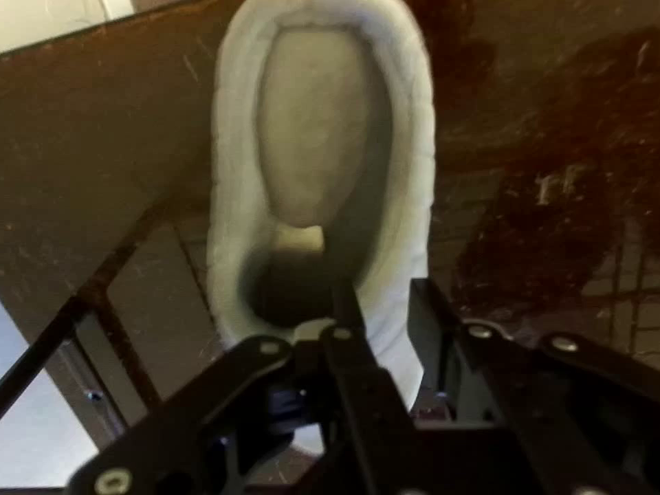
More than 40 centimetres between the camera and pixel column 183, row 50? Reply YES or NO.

NO

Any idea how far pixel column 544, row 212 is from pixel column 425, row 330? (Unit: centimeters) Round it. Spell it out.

fourteen centimetres

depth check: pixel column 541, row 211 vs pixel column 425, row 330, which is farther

pixel column 541, row 211

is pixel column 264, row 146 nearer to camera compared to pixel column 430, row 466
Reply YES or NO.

NO

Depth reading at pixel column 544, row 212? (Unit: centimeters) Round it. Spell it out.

twenty-six centimetres

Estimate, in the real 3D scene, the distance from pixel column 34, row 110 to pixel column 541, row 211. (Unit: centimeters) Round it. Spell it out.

twenty-seven centimetres

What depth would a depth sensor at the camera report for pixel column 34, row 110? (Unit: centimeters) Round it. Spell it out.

twenty-six centimetres

